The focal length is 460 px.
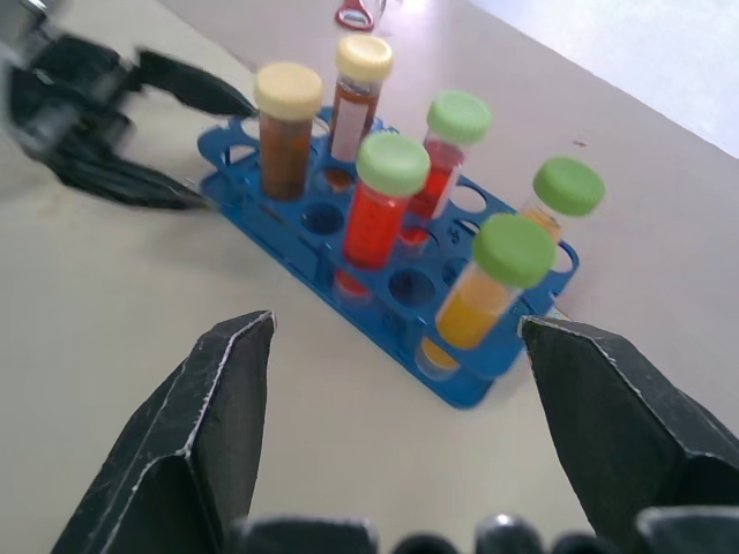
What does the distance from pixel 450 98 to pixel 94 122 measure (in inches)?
8.11

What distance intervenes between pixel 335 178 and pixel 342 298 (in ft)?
0.26

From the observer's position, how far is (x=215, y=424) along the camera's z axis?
6.5cm

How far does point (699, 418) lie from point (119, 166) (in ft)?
0.97

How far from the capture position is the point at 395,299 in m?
0.26

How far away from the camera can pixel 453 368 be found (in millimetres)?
262

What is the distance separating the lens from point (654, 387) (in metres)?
0.07

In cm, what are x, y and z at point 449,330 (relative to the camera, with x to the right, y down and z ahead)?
(4.5, 2.8, 23.8)

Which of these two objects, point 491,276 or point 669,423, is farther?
point 491,276

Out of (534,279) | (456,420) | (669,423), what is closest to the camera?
(669,423)

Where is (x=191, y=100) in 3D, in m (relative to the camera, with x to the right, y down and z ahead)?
(-0.115, -0.117, 0.302)

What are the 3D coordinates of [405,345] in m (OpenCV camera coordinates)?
(0.026, 0.042, 0.276)

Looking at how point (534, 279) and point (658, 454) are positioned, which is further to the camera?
point (534, 279)

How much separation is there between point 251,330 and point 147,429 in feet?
0.09

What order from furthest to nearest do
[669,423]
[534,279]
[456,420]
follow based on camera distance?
[456,420]
[534,279]
[669,423]

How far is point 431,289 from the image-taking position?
10.41 inches

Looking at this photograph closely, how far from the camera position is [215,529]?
6.2 centimetres

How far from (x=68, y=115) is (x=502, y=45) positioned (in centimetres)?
53.8

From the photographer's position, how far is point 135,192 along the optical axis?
276 millimetres

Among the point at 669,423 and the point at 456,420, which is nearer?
the point at 669,423

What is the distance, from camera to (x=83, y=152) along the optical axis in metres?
0.26

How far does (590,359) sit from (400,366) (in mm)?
218

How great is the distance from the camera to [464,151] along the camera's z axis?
254 millimetres
